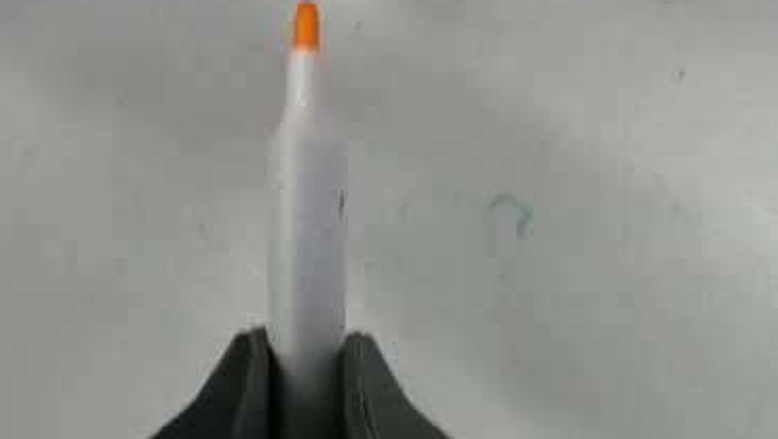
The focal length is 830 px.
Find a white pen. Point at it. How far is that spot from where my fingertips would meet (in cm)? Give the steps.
Where the fingertips would meet: pixel (306, 320), depth ≈ 14.9 cm
White pen: pixel (308, 159), depth ≈ 12.8 cm
Ahead = object depth - fingertip depth = 12.8 - 14.9 = -2.1 cm
Right of the fingertips ≈ 0.1 cm
Down from the fingertips ≈ -2.7 cm
Distance = √(ahead² + right² + down²) = √((-2.1)² + 0.1² + (-2.7)²) = 3.4 cm
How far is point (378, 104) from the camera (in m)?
0.29
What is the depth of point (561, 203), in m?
0.27
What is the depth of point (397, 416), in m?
0.10
